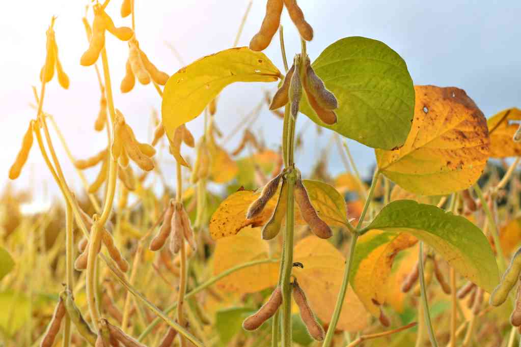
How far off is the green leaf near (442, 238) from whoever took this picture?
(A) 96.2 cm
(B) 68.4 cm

(B) 68.4 cm

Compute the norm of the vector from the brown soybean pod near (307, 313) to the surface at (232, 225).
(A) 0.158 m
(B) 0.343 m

(A) 0.158 m

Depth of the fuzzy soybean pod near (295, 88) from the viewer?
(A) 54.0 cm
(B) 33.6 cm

(A) 54.0 cm

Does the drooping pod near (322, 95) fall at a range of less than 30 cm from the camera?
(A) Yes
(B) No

(B) No

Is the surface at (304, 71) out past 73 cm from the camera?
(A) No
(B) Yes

(A) No

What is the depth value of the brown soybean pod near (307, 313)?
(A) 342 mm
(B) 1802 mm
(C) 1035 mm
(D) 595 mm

(D) 595 mm

